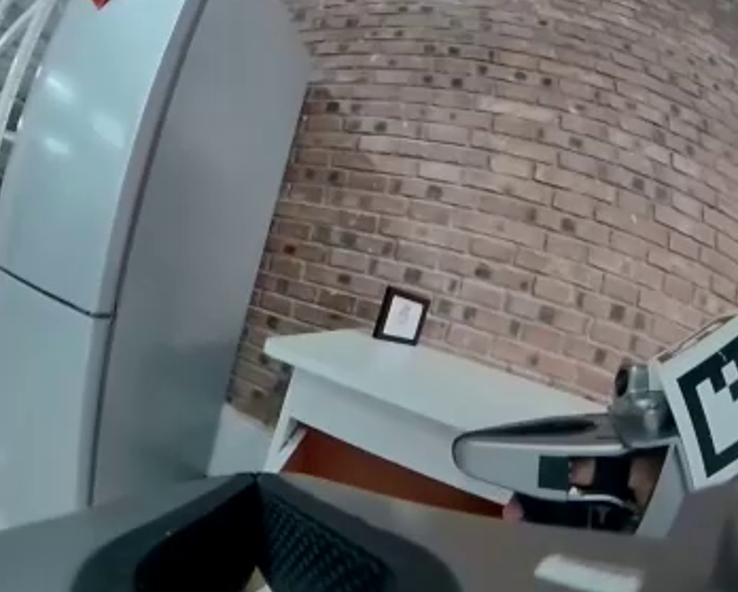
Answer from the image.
Let me know the depth of the tall fridge at <136, 206>. (Unit: inches) Answer in JSON.
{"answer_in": 16.1}
which of pixel <393, 327> and pixel <531, 276> does the camera see from farther away
Answer in JSON.
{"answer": "pixel <531, 276>"}
Pixel <459, 421> and pixel <346, 461>: how much farther off is the second one (inches)? Answer in JSON.
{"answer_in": 5.6}
